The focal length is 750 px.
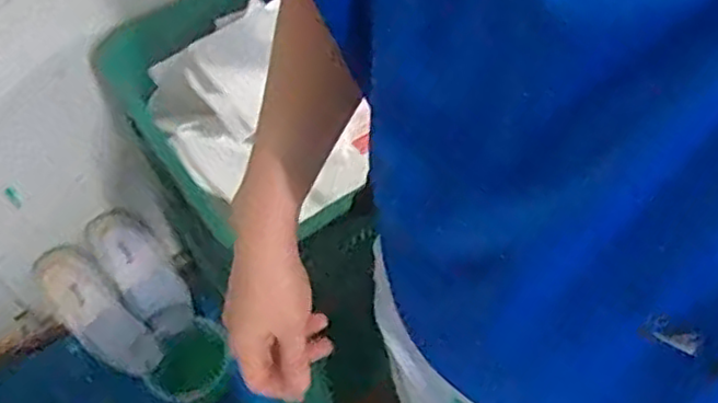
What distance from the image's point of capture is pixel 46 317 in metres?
1.275

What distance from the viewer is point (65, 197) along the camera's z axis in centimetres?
114.9

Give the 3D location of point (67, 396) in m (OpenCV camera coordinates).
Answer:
(-0.488, 0.327, 1.264)

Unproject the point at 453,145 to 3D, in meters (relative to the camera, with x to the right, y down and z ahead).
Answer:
(0.037, -0.022, 0.289)

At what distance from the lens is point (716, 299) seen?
0.669 feet

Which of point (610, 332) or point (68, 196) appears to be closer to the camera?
point (610, 332)

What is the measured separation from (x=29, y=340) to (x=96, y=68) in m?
0.547

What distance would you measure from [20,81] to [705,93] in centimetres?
95.1

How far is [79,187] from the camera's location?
115.5 centimetres

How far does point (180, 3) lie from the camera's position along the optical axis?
3.180ft

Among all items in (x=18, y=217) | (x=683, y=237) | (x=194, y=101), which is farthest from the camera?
(x=18, y=217)

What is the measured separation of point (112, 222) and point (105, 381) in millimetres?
288

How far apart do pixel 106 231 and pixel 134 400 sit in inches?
12.19

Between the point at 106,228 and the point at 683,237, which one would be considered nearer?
the point at 683,237

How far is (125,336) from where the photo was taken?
4.061 ft

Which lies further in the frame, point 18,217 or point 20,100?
point 18,217

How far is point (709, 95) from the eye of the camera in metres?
0.181

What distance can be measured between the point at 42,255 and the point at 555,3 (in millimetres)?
1133

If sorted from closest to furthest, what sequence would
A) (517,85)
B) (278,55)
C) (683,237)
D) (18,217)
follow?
(683,237)
(517,85)
(278,55)
(18,217)

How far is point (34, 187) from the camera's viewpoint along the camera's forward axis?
1.106 metres

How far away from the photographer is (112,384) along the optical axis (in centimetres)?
129.0

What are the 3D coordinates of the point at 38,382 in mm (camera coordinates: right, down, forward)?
(-531, 301, 1256)
